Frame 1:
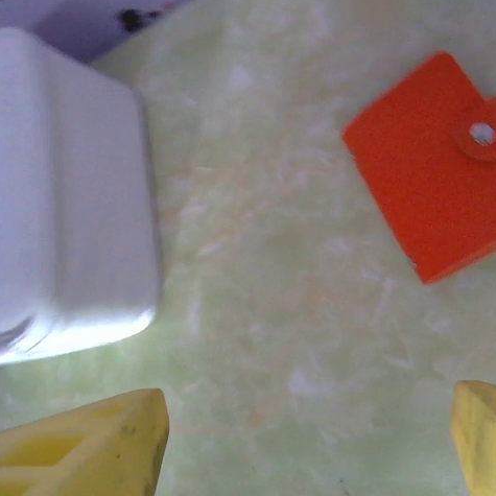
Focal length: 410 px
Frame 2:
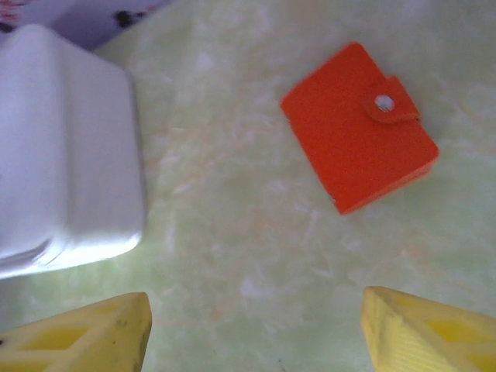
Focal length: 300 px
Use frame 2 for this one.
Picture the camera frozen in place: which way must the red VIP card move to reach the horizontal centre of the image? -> Left.
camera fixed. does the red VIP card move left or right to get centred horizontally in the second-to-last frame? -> Left.
